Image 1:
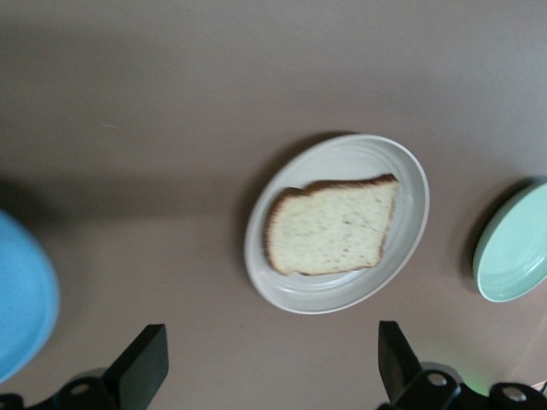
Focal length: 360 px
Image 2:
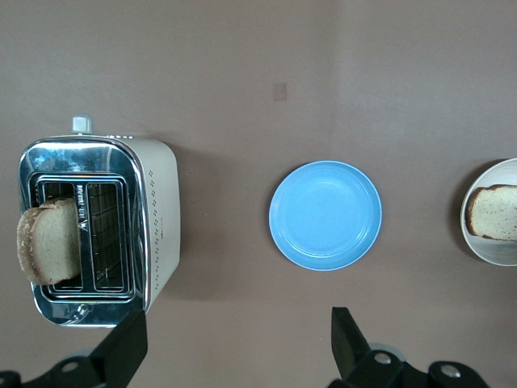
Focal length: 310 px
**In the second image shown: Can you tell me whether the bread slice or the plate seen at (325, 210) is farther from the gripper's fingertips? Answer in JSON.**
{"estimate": "plate"}

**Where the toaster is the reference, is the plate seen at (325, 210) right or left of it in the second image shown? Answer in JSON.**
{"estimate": "right"}

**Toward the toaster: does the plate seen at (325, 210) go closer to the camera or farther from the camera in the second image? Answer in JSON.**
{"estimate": "closer"}

